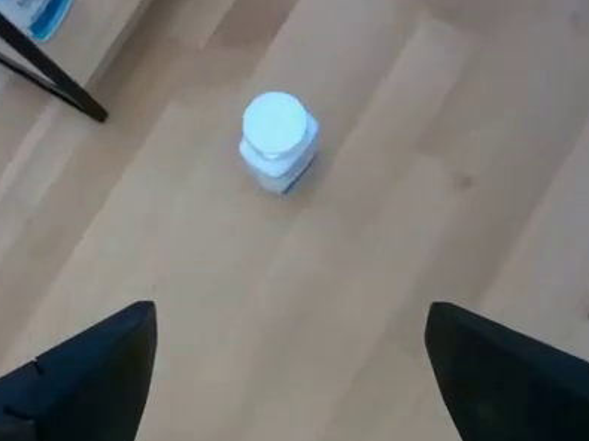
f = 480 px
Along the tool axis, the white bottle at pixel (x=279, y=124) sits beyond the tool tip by 7.9 inches.
